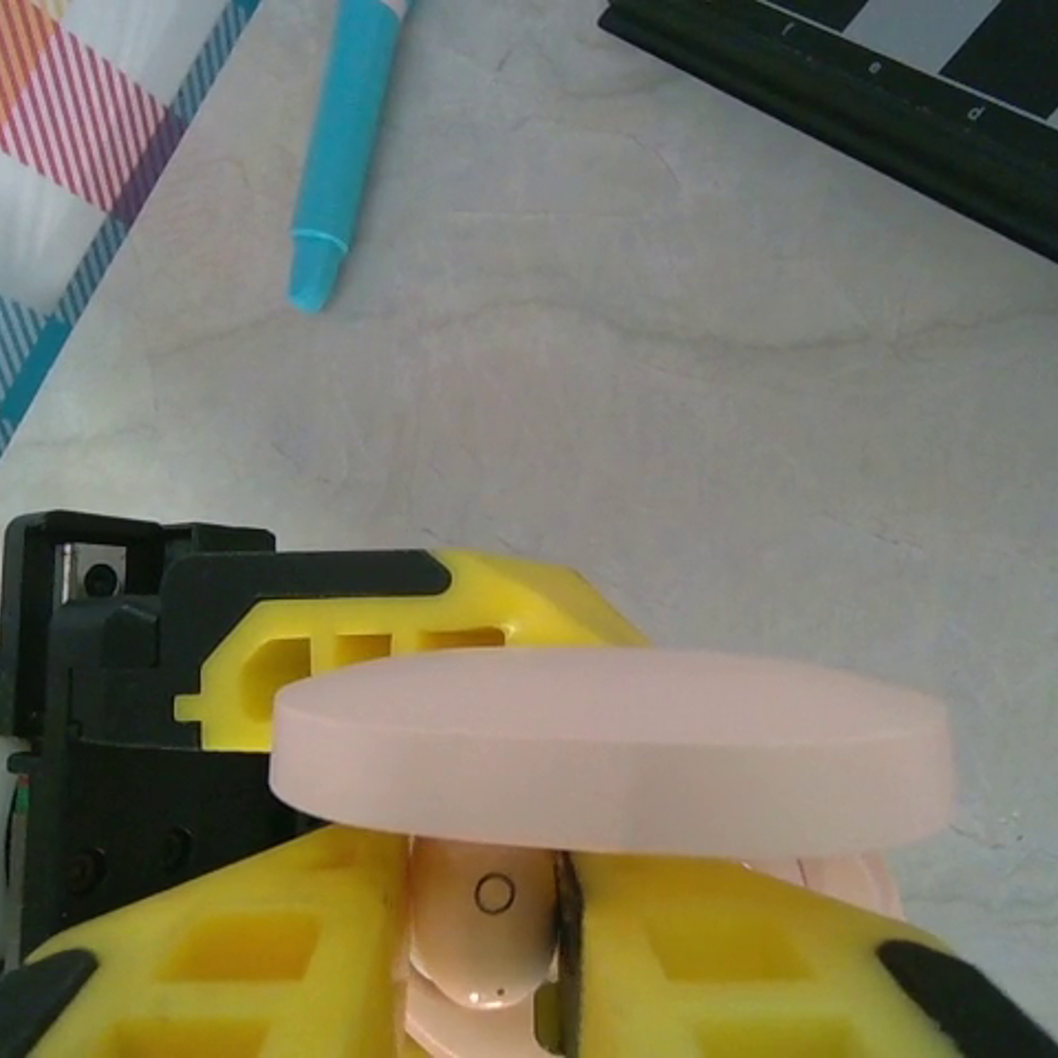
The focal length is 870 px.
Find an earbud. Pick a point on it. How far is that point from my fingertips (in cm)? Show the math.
Where the fingertips would meet: at (481, 858), depth ~ 9.3 cm
Earbud: at (481, 898), depth ~ 8.7 cm
Ahead = object depth - fingertip depth = 8.7 - 9.3 = -0.6 cm
Right of the fingertips ~ 0.0 cm
Down from the fingertips ~ 0.2 cm
Straight-line distance = sqrt(ahead**2 + right**2 + down**2) = sqrt((-0.6)**2 + 0.0**2 + 0.2**2) = 0.6 cm
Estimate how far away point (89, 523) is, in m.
0.136
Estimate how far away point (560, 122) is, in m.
0.414
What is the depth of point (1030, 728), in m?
0.270
